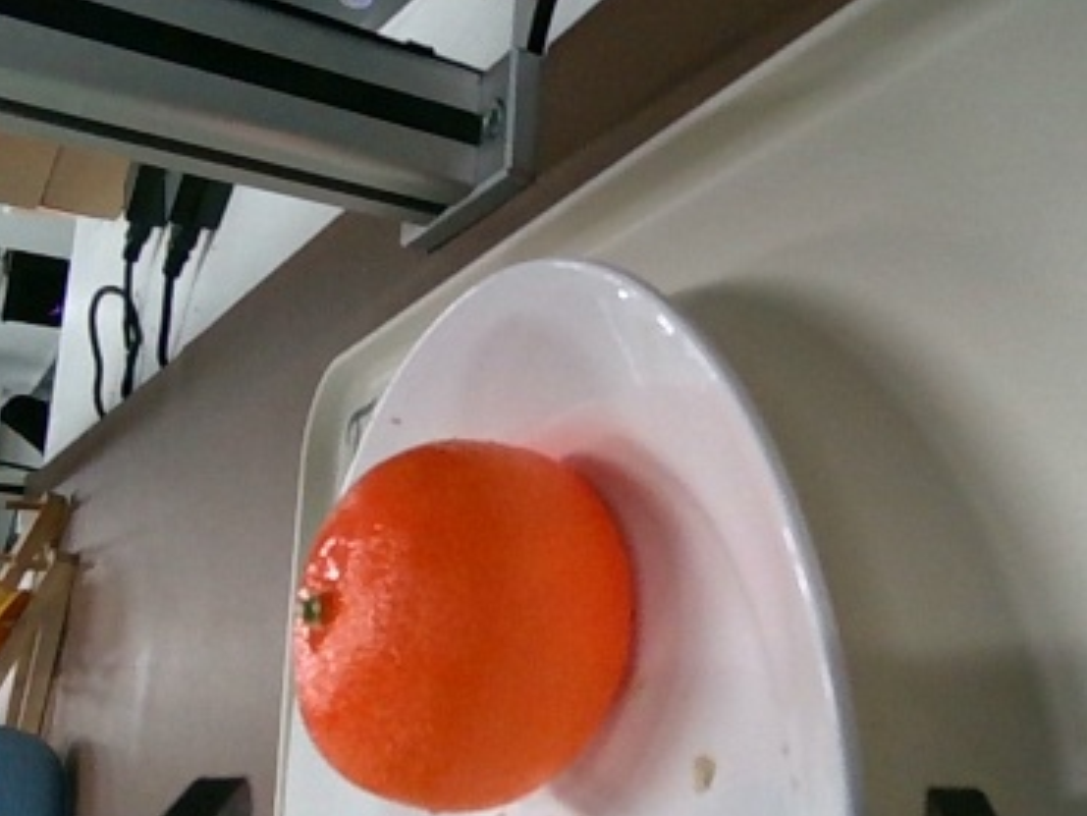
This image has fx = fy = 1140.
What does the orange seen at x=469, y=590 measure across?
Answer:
Somewhere near 6.5 cm.
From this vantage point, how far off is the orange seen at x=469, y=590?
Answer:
Approximately 21.1 cm.
